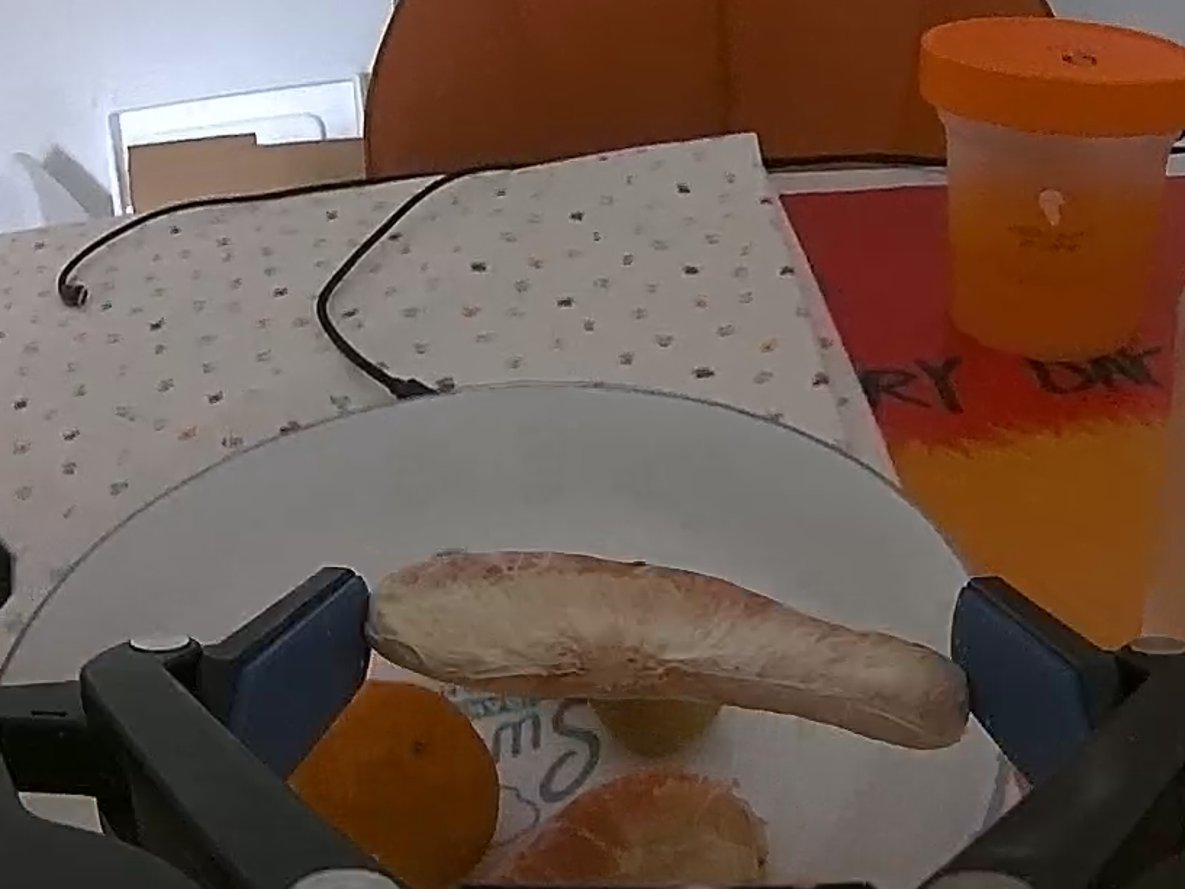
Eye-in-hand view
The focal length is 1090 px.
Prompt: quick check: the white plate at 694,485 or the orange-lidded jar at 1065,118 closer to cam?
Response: The white plate is closest.

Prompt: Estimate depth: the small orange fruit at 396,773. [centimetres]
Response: Looks like 17.2 centimetres.

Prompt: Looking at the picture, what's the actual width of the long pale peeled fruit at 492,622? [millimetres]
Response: Maybe 15 millimetres.

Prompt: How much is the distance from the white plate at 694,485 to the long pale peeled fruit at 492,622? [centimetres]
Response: Roughly 14.5 centimetres in a straight line.

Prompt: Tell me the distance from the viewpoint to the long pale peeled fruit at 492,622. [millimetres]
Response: Approximately 117 millimetres.

